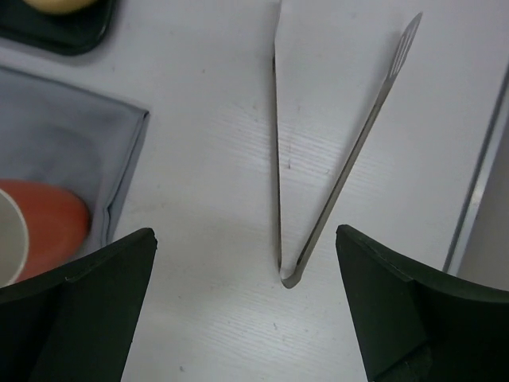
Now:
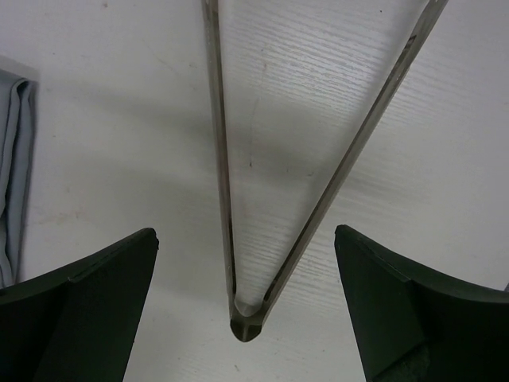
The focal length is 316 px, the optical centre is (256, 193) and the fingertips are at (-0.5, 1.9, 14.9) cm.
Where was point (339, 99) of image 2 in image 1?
[341, 128]
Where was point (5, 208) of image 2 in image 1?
[113, 199]
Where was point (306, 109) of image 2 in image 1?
[323, 133]
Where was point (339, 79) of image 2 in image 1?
[341, 117]
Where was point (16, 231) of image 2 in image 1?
[116, 217]
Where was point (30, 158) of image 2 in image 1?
[136, 163]
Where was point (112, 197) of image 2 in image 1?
[191, 192]
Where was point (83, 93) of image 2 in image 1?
[180, 121]
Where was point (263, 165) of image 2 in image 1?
[297, 167]
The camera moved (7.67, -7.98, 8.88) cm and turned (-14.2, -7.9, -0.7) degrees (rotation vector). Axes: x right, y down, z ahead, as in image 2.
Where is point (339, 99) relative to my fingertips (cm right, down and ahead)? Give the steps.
Match in image 1: (341, 128)
Lens distortion: small
Corrected for the turn = (341, 128) rotated by (14.2, 7.9, 0.7) degrees = (402, 36)
Parallax in x = 402 - 339 = 63 px
Pixels from centre = 402 - 256 = 146 px
Depth = (focal length * move right - pixels from centre * move ahead) / parallax = (316 * 7.67 - 146 * 8.88) / 63 = (2423.72 - 1296.48) / 63 = 1127.24 / 63 = 17.9 cm
Right of the camera = (x - centre x) * depth / focal length = (339 - 256) * 17.9 / 316 = 4.7 cm
Down from the camera = (y - centre y) * depth / focal length = (99 - 193) * 17.9 / 316 = -5.3 cm
Offset = (right, down, depth) - fingertips = (4.7, -5.3, 17.9) - (-0.5, 1.9, 14.9) = (5.2, -7.2, 3.0) cm
Between the fingers? no
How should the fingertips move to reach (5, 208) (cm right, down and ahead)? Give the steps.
Match in image 1: (113, 199)
Lens distortion: small
Corrected for the turn = (113, 199) rotated by (14.2, 7.9, 0.7) degrees = (160, 120)
Parallax in x = 160 - 5 = 155 px
Pixels from centre = 160 - 256 = -96 px
Depth = (focal length * move right - pixels from centre * move ahead) / parallax = (316 * 7.67 - (-96) * 8.88) / 155 = (2423.72 - (-852.48)) / 155 = 3276.2 / 155 = 21.1 cm
Right of the camera: about -17.0 cm
Down from the camera: about 1.1 cm
Offset = (right, down, depth) - fingertips = (-17.0, 1.1, 21.1) - (-0.5, 1.9, 14.9) = (-16.5, -0.8, 6.2) cm
Between the fingers? no
